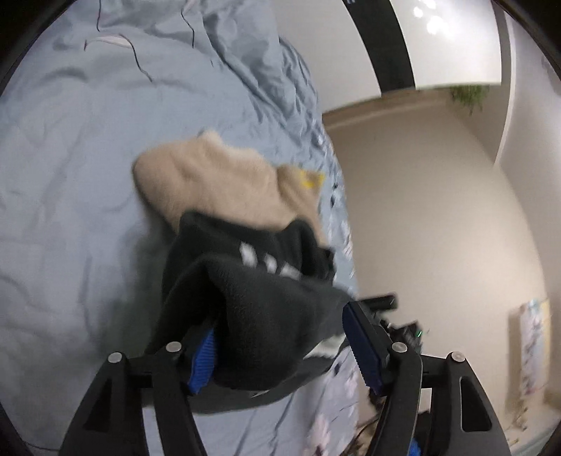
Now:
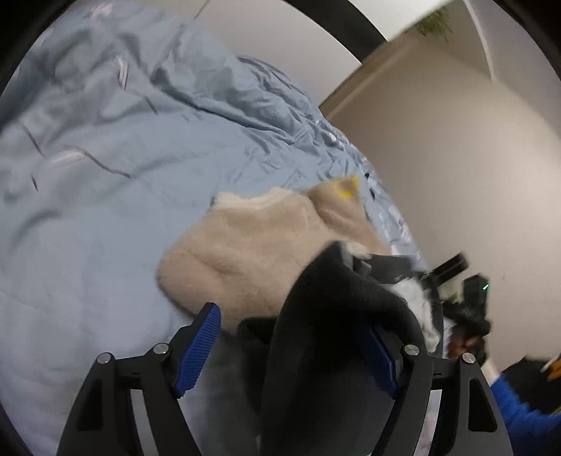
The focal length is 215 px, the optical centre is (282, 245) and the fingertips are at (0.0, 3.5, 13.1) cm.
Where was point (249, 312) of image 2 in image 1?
[196, 209]
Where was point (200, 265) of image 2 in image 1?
[173, 166]
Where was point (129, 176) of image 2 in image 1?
[151, 80]
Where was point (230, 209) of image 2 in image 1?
[211, 145]
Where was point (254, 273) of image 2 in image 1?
[212, 189]
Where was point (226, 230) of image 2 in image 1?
[202, 156]
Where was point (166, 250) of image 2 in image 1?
[151, 146]
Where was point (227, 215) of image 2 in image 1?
[207, 147]
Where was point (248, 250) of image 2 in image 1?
[212, 176]
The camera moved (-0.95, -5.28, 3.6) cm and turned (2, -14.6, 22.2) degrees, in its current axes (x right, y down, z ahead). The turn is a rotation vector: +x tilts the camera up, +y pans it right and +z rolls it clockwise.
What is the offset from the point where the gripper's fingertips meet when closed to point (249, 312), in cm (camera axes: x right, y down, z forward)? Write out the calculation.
Match in image 1: (196, 209)
Lens distortion: small
With the camera's turn undone = (196, 209) rotated by (-2, 14.6, -22.2) degrees = (249, 241)
Shift in y = 241 - 312 = -71 px
Pixels from centre = 241 - 245 = -4 px
Depth = (focal length · move down - pixels from centre · move ahead) / shift = (215 · (-5.28) - (-4) · 3.6) / (-71) = (-1135.2 - (-14.4)) / (-71) = -1120.8 / (-71) = 15.8 cm
Right of the camera ≈ -2.6 cm
Down from the camera ≈ 5.1 cm
From the fingertips = (right, down, depth) - fingertips = (-2.6, 5.1, 15.8) - (0.0, 3.5, 13.1) = (-2.6, 1.6, 2.7) cm
Would the fingertips close on that exact spot? no
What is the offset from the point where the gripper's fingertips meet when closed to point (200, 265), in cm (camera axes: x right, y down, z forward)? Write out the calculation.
Match in image 1: (173, 166)
Lens distortion: too large to triangulate
Depth by eye ≈ 17.8 cm
Right of the camera ≈ -7.2 cm
Down from the camera ≈ 1.7 cm
From the fingertips = (right, down, depth) - fingertips = (-7.2, 1.7, 17.8) - (0.0, 3.5, 13.1) = (-7.2, -1.8, 4.7) cm
Would the fingertips close on that exact spot? no
